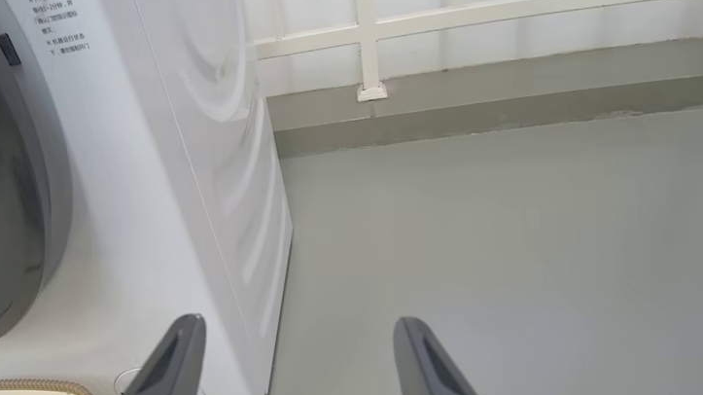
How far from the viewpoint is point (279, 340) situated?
639 mm

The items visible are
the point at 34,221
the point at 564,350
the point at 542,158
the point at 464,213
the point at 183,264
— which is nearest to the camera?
the point at 34,221

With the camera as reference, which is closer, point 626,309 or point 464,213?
point 626,309

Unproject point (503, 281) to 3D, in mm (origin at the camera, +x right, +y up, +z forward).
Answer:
(213, -121, 697)

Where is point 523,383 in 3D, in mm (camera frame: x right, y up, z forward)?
(195, -212, 546)

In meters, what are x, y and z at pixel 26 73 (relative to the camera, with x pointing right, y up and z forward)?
(-0.225, 0.088, 0.310)

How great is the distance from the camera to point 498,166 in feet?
3.209

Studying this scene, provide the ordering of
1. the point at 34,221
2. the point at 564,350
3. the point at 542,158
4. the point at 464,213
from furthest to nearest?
the point at 542,158
the point at 464,213
the point at 564,350
the point at 34,221

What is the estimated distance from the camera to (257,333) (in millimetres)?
541

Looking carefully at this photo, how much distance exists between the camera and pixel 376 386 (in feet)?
1.836

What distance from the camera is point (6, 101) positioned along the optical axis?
0.882 ft

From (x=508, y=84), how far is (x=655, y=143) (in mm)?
318

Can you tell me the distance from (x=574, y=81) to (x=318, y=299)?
0.773 metres

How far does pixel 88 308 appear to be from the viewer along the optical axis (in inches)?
16.29

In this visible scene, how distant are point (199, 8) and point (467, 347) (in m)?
0.491

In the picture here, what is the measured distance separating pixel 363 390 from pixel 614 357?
289 mm

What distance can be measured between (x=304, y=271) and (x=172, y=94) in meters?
0.442

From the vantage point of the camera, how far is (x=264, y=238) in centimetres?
62.9

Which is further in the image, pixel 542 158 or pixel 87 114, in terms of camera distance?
pixel 542 158

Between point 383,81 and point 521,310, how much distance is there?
30.26 inches

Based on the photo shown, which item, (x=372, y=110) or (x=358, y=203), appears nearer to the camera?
(x=358, y=203)

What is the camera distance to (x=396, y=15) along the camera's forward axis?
1127 mm

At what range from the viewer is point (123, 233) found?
0.371 meters
